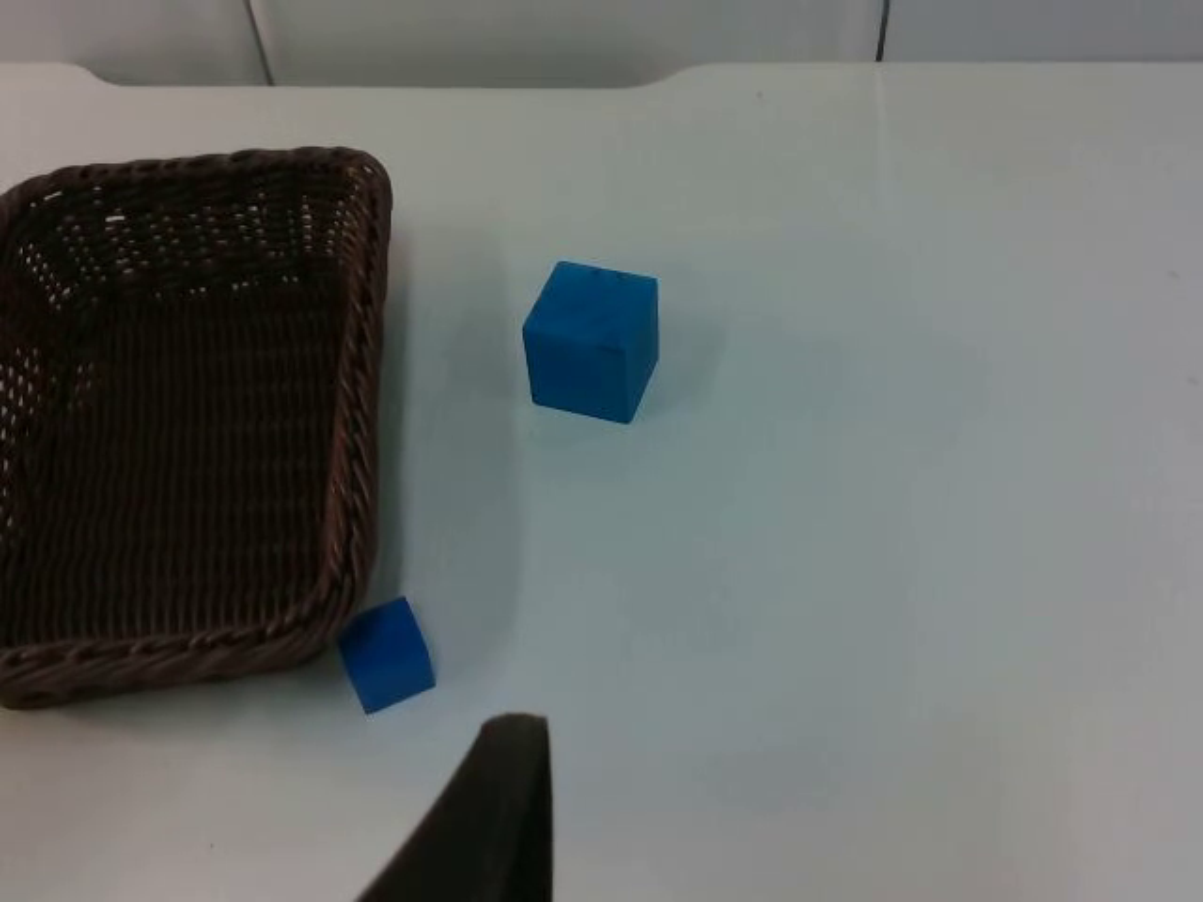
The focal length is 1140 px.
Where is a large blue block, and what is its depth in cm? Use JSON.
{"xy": [593, 341], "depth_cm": 49.5}
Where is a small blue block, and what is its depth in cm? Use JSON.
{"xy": [388, 654], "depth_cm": 42.4}
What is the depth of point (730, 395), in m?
0.539
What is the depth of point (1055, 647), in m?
0.441
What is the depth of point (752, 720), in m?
0.427
